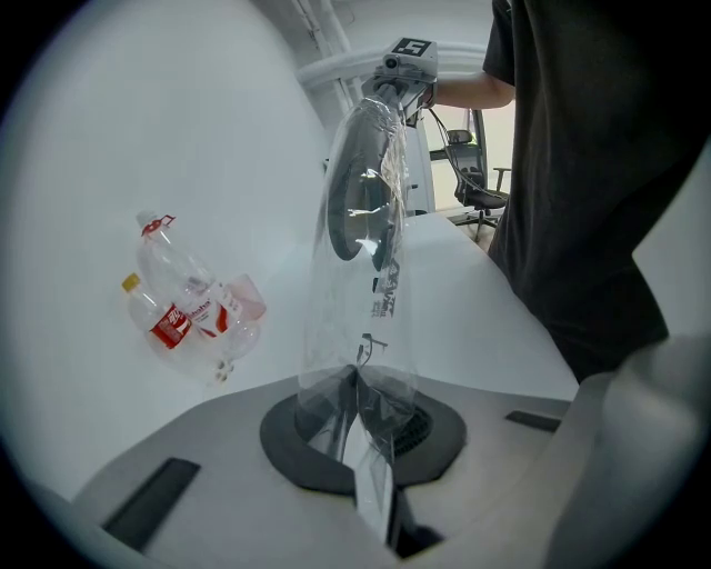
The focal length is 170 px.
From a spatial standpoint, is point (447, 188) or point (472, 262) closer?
point (472, 262)

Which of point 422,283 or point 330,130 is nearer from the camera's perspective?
point 422,283

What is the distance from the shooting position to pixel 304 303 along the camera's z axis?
1.231 ft

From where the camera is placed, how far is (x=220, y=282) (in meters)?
0.255

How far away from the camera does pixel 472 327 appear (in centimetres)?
20.9

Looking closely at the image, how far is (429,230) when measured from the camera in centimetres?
47.1

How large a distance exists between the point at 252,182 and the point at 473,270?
0.666 m

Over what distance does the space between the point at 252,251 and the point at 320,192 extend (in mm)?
922

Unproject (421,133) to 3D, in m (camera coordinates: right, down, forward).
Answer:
(0.783, -1.806, 1.543)

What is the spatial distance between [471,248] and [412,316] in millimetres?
243

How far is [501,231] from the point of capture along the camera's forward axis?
23.8 centimetres

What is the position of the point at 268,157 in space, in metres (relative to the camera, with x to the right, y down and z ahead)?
(-0.357, -0.514, 0.539)

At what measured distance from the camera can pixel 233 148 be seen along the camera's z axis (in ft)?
1.172

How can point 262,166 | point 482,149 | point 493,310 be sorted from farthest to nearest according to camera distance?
point 482,149 → point 262,166 → point 493,310

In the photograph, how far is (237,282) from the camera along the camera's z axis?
0.346 meters

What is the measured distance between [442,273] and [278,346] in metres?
0.352

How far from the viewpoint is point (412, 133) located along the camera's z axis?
154.2 cm
